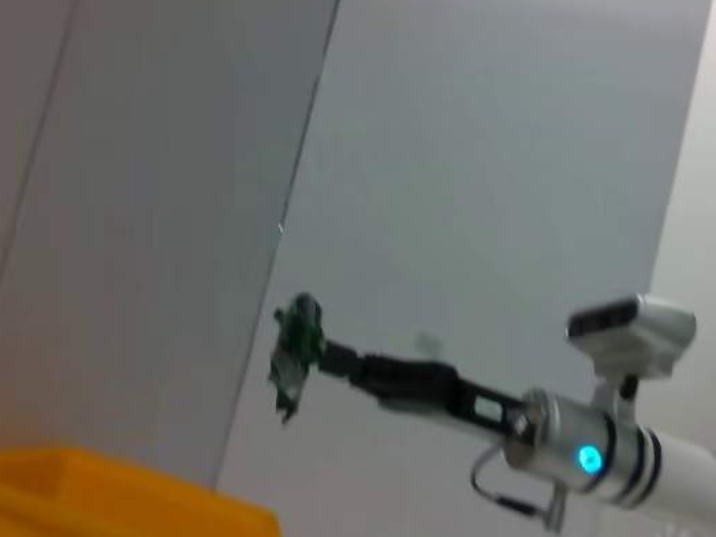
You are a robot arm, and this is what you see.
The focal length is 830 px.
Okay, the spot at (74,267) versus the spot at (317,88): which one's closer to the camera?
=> The spot at (74,267).
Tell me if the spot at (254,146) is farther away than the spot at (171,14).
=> Yes.
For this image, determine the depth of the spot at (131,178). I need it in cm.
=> 66.5 cm.
